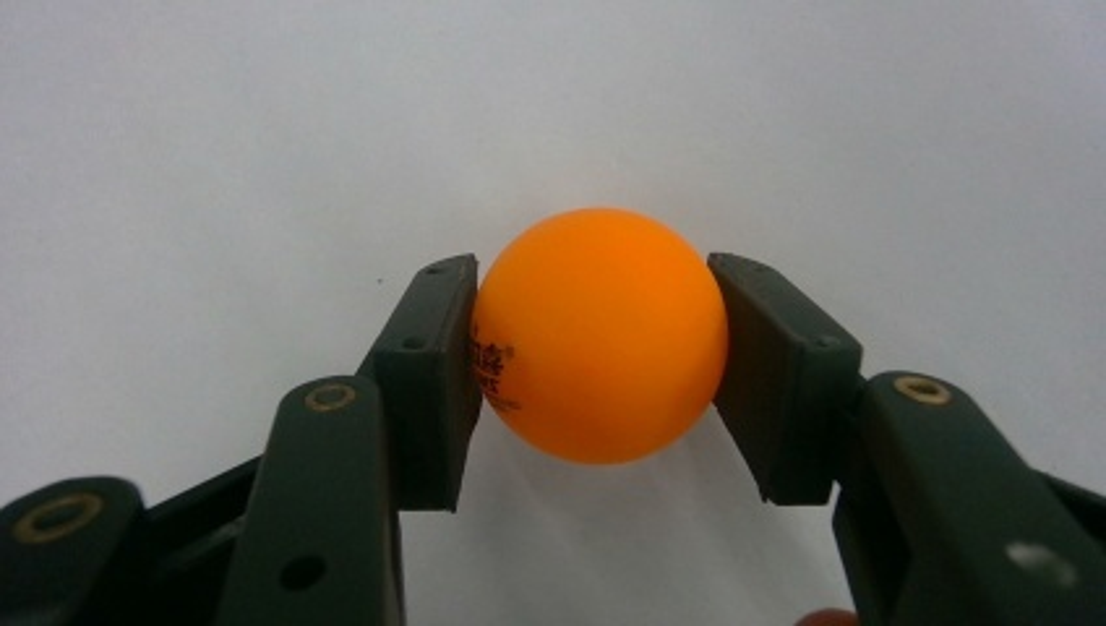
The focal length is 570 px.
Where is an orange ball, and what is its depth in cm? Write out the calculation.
Pixel: (601, 340)
Opposite edges: (473, 336), (726, 336)
Size in pixels = 726 − 473 = 253 px
Physical size ≈ 4.0 cm
Distance = focal length × physical size / size in pixels = 570 × 4.0 / 253 = 9.0 cm
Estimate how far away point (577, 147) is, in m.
0.13
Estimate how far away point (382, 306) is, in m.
0.13
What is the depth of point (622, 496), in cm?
12.2
